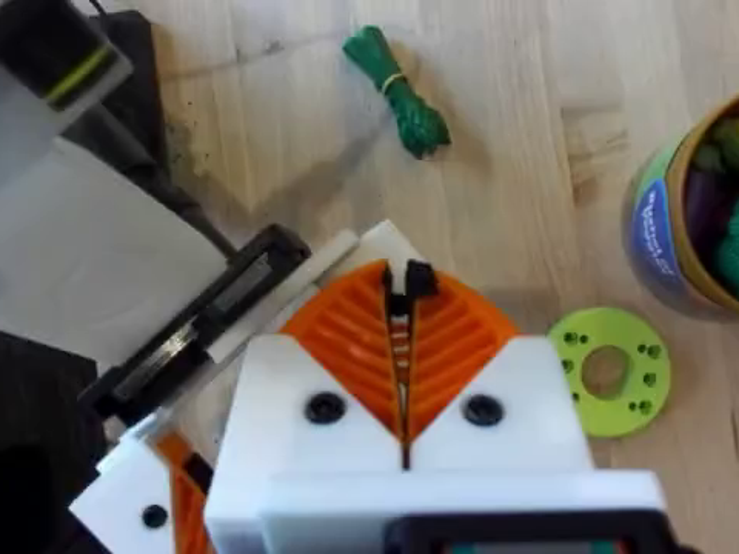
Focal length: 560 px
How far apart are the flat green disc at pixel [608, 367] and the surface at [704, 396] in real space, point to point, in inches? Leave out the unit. 3.0
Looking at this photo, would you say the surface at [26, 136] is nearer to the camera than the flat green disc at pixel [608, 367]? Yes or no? yes
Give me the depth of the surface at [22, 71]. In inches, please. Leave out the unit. 4.8
